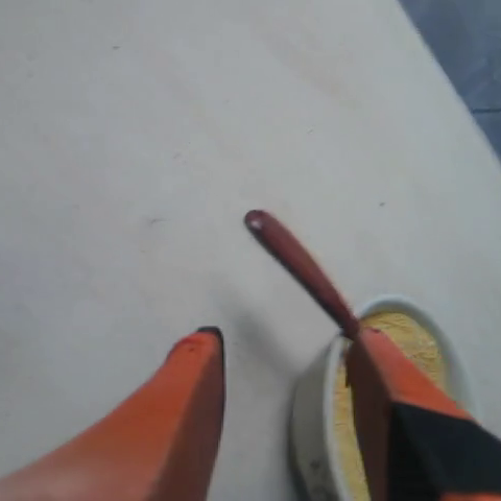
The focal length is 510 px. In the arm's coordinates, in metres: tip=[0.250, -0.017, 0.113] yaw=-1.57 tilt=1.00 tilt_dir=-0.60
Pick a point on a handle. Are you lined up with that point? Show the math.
Handle: at (276, 239)
Going straight down, the gripper lands at: (79, 401)
Gap right in the picture: about 0.050 m
Gap up in the picture: about 0.065 m
Picture right, in the arm's axes = (cos(yaw), sin(yaw)) = (cos(-1.57), sin(-1.57)) = (0.001, -1.000)
Picture up, in the arm's axes = (-sin(yaw), cos(yaw)) = (1.000, 0.001)
Move = gap right * picture right + gap up * picture up = 0.050 * (0.001, -1.000) + 0.065 * (1.000, 0.001) = (0.065, -0.050) m
Goal = tip + move = (0.250, -0.017) + (0.065, -0.050) = (0.315, -0.067) m
Length of the move = sqrt(0.065^2 + (-0.050)^2) = 0.082 m
Lined up (within 0.02 m)? 0.082 >= 0.02, so no
